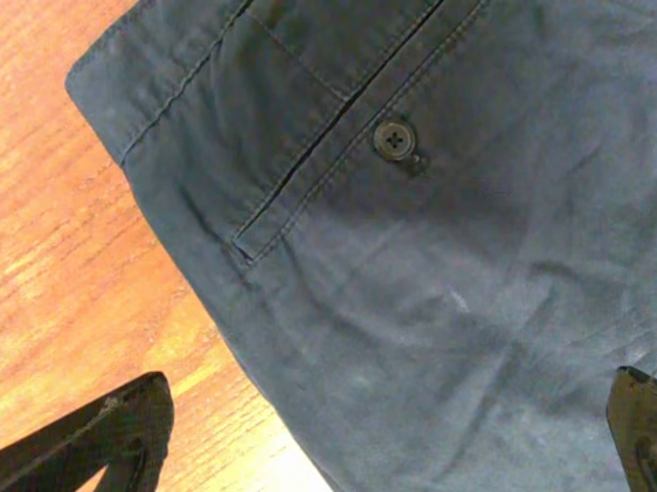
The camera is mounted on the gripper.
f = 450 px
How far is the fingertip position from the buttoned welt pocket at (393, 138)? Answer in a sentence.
Distance is 0.102 meters.
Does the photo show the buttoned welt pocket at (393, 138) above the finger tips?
Yes.
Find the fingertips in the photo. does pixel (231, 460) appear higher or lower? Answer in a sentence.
Pixel (231, 460) is lower in the photo.
